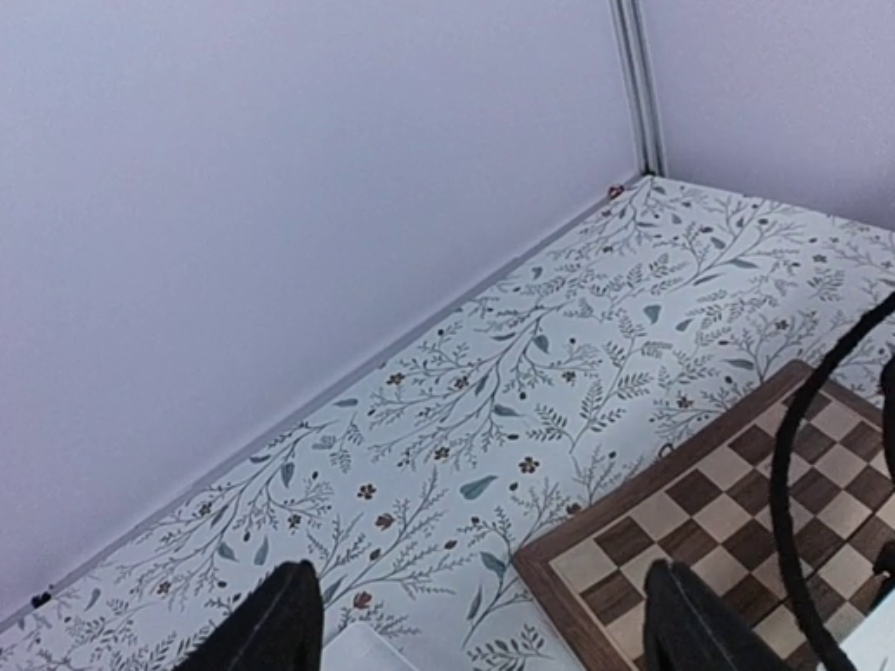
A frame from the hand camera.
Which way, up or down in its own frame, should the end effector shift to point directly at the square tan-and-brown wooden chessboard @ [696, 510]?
Down.
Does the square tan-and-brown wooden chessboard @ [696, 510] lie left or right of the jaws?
Right.
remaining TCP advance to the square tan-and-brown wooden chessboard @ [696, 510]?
204 mm.
